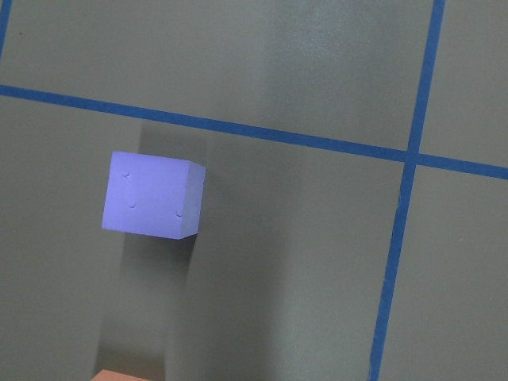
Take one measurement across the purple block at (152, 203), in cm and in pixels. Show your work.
True size ≈ 5.9 cm
Endpoints: (149, 234), (159, 156)
Size in the image = √((159 - 149)² + (234 - 156)²) = 79 px
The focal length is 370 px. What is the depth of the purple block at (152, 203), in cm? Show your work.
Depth = focal length · true size / size in the image = 370 · 5.9 / 79 = 27.6 cm
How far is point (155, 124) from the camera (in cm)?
34.1
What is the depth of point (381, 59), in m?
0.326
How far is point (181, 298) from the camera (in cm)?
33.4
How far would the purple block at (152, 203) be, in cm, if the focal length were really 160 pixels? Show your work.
Depth = focal length · true size / size in the image = 160 · 5.9 / 79 = 11.9 cm
